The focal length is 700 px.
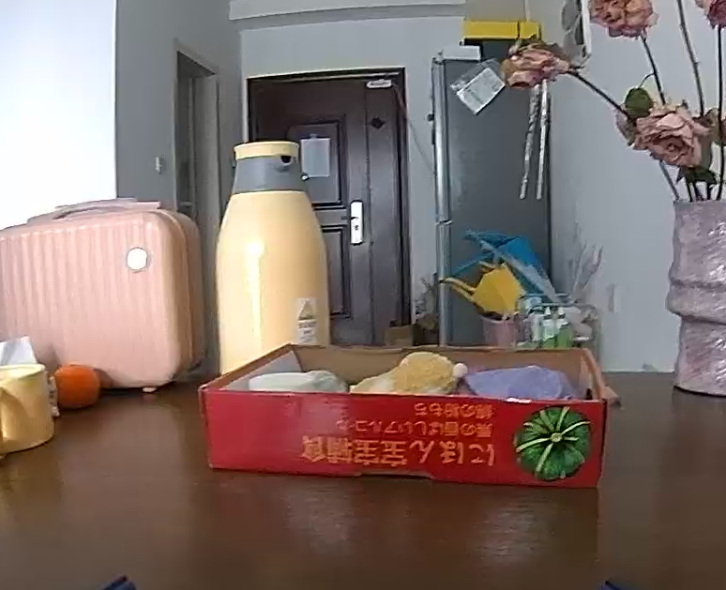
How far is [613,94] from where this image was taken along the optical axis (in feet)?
6.802

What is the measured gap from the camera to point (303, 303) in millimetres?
840

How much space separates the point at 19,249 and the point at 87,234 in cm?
10.5

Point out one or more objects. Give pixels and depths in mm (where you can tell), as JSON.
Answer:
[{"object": "yellow mug", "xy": [7, 408], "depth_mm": 626}, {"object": "red cardboard box", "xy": [406, 446], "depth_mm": 530}, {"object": "purple cloth", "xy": [523, 385]}]

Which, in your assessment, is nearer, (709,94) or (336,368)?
(336,368)

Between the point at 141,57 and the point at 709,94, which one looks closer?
the point at 709,94

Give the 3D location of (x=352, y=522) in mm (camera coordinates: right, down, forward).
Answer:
(-8, 155, 458)

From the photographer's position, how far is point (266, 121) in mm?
5204

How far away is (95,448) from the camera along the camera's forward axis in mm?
647

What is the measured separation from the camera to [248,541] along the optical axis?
431 millimetres

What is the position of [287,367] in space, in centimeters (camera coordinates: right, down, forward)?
(-8.1, 7.7, 74.5)

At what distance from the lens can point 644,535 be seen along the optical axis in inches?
16.39

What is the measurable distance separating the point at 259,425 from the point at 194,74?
4176 mm

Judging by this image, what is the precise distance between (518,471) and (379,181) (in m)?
4.752

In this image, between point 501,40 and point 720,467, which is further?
point 501,40

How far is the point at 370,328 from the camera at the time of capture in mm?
5253

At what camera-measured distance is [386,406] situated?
52.9 cm

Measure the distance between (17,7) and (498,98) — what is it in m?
2.425
